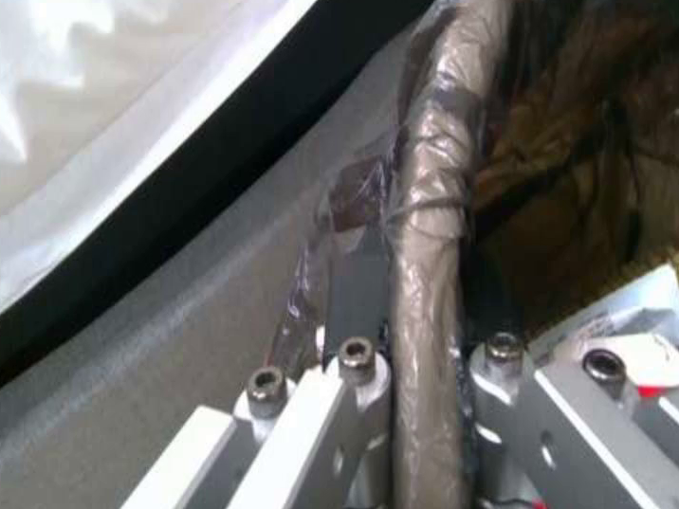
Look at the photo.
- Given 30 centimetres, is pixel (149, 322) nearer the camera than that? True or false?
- false
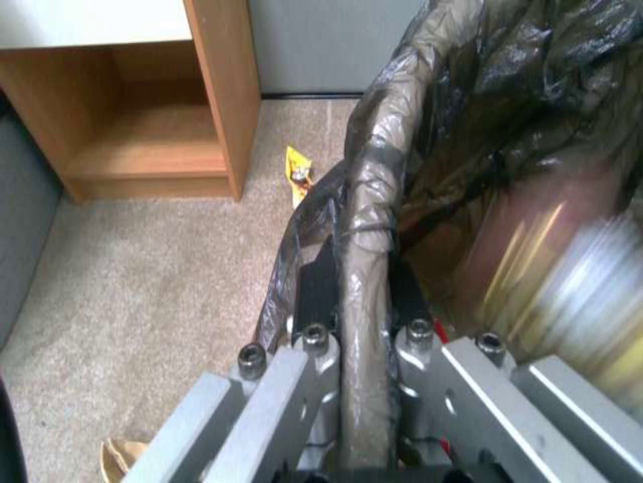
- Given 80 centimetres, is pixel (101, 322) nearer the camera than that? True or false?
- true
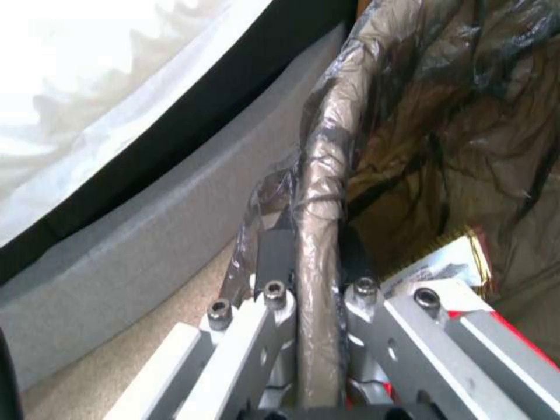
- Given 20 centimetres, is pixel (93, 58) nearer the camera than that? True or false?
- false
